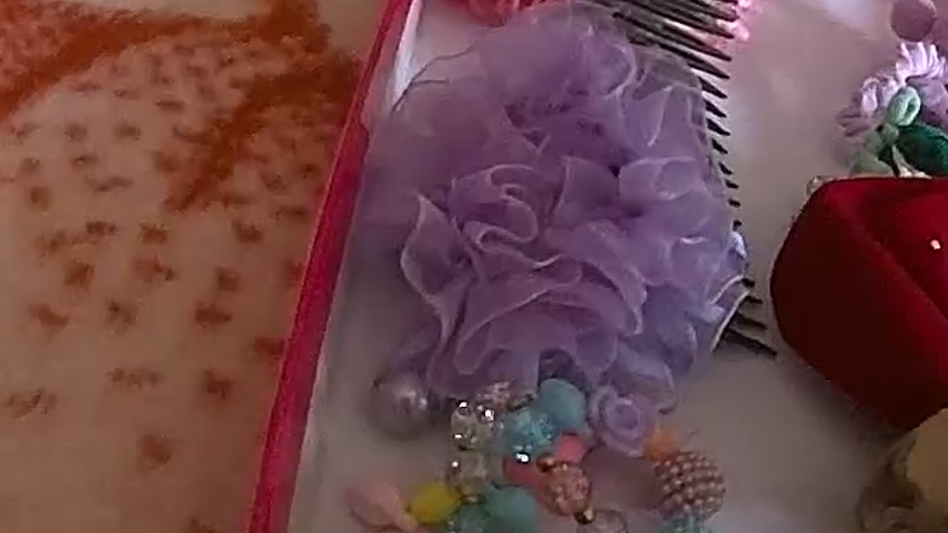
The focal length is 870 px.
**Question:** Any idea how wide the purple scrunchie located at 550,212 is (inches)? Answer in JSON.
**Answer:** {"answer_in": 2.8}

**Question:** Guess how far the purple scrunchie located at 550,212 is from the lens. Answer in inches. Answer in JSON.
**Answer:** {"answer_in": 5.7}

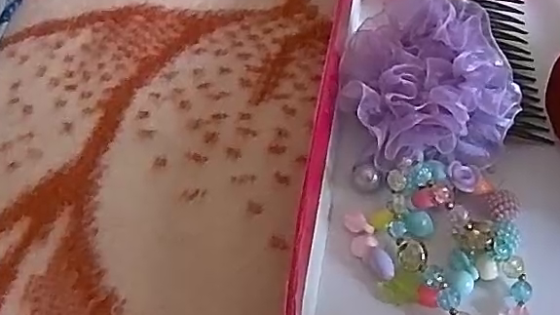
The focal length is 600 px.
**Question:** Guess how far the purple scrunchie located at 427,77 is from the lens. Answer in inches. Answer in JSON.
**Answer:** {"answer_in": 8.7}

